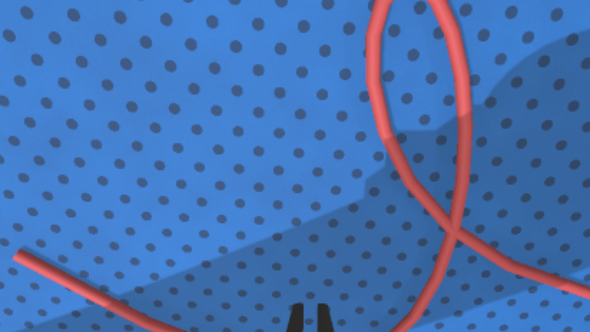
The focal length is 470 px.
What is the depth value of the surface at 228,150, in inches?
Around 7.7 inches.
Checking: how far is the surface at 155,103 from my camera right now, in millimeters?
It's about 189 millimeters away.
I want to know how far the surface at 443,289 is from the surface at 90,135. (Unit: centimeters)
~17.2 centimeters
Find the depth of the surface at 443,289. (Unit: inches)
Its depth is about 8.8 inches.
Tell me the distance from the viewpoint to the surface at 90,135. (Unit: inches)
7.7 inches, roughly.
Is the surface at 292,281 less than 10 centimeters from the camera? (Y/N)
N
